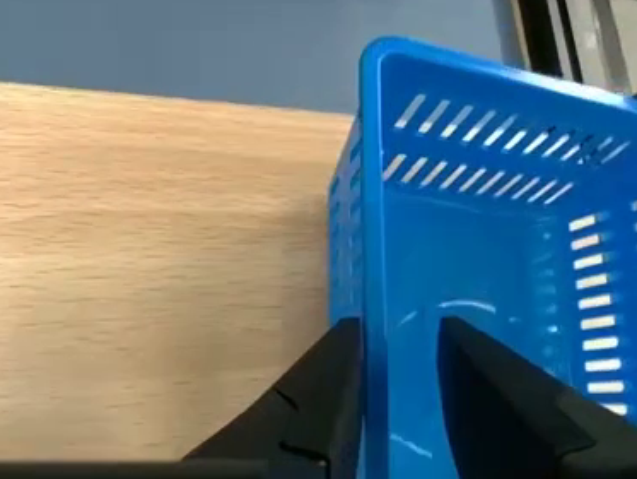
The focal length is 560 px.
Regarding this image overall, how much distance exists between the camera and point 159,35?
0.221 metres

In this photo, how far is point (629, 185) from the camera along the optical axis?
6.92 inches

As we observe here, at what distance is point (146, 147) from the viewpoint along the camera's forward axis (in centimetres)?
16.8

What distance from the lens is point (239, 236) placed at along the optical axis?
0.169 metres

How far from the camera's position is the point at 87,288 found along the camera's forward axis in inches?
5.98

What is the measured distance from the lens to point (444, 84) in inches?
5.47

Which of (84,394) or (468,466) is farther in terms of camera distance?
(84,394)

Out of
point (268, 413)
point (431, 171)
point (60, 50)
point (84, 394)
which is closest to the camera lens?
point (268, 413)

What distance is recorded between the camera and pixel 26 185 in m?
0.154

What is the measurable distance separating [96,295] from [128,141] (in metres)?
0.046

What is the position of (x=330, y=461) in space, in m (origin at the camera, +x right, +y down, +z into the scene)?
(0.001, 0.024, 0.059)

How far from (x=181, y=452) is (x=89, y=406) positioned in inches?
1.03

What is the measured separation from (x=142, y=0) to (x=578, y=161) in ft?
0.565

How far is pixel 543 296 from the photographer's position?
19.1cm

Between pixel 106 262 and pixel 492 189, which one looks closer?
pixel 106 262

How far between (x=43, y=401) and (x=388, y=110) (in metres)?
0.114

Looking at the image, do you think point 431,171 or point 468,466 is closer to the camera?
point 468,466

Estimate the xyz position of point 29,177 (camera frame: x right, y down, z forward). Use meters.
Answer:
(-0.077, -0.017, 0.155)

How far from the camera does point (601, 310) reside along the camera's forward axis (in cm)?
18.0

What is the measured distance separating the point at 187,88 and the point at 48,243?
3.57 inches

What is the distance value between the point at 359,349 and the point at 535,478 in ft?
0.117

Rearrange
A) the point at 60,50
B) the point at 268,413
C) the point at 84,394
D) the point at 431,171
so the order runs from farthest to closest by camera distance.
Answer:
the point at 60,50
the point at 431,171
the point at 84,394
the point at 268,413

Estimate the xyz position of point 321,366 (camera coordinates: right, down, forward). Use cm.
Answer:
(0.1, 1.8, 8.1)
